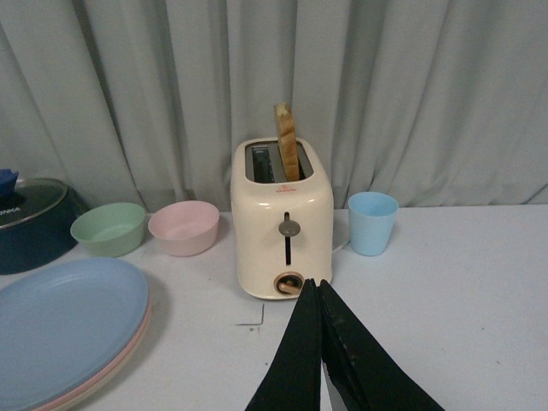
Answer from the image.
Prompt: How long is the cream appliance, measured along its longest visible side?
(a) 3.9 centimeters
(b) 6.6 centimeters
(c) 19.0 centimeters
(d) 11.2 centimeters
Response: c

Prompt: Distance, the blue plate at (69, 317) to the cream appliance at (282, 217)?
(a) 14.8 centimeters
(b) 31.2 centimeters
(c) 45.3 centimeters
(d) 21.5 centimeters
Response: b

Prompt: Can I get the width of the cream appliance?
(a) 12.1 centimeters
(b) 6.4 centimeters
Response: a

